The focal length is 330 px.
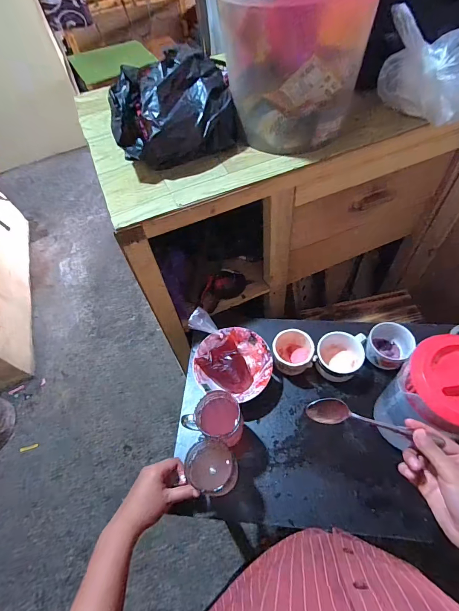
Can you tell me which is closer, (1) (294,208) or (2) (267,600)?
(2) (267,600)

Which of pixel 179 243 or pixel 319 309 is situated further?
pixel 319 309

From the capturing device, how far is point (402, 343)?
27.09 inches

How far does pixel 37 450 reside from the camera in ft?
4.786

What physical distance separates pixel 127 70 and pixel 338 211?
535mm

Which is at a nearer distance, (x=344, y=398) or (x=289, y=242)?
(x=344, y=398)

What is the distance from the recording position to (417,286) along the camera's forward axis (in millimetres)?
1022

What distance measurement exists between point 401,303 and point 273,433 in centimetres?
50.6

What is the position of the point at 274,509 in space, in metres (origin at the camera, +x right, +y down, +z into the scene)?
(0.078, 0.349, 0.568)

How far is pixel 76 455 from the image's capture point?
142.7 centimetres

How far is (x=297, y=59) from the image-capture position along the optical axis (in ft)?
1.626

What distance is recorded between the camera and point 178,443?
629mm

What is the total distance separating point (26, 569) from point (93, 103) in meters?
1.601

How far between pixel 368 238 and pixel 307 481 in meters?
0.671

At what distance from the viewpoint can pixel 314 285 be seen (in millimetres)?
1026

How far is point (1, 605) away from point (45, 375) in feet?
2.813

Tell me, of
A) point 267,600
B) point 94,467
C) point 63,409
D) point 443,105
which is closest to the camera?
point 267,600

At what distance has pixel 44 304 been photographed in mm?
1887

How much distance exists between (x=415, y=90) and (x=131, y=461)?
1.476 metres

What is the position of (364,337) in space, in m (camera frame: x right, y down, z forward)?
(0.268, 0.063, 0.662)

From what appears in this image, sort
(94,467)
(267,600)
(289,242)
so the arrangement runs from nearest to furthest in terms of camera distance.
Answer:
(267,600) < (289,242) < (94,467)

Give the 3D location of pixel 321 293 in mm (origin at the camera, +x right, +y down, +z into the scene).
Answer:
(283, -36, 1024)

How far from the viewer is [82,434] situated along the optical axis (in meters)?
1.471
